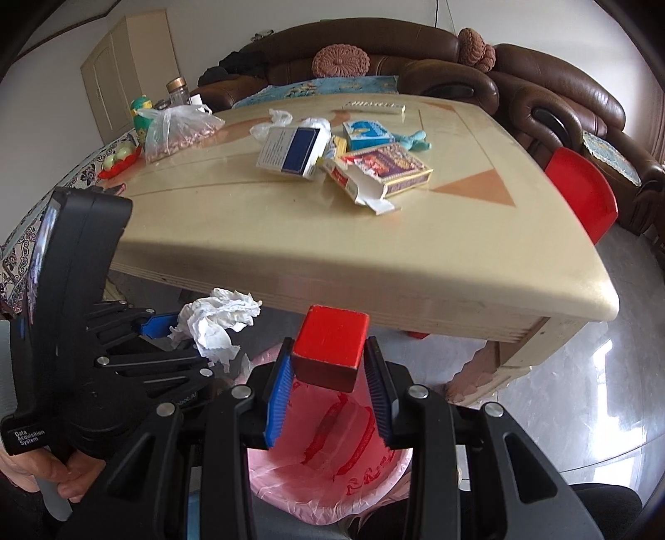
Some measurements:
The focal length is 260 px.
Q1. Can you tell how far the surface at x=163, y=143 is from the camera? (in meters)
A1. It's about 0.475 meters away.

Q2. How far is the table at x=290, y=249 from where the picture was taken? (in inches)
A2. The camera is 8.2 inches from the table at x=290, y=249.

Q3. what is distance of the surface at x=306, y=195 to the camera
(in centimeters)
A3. Roughly 25.9 centimeters from the viewpoint.

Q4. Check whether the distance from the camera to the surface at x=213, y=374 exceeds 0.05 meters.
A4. Yes

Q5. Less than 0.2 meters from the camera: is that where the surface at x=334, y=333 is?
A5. Yes

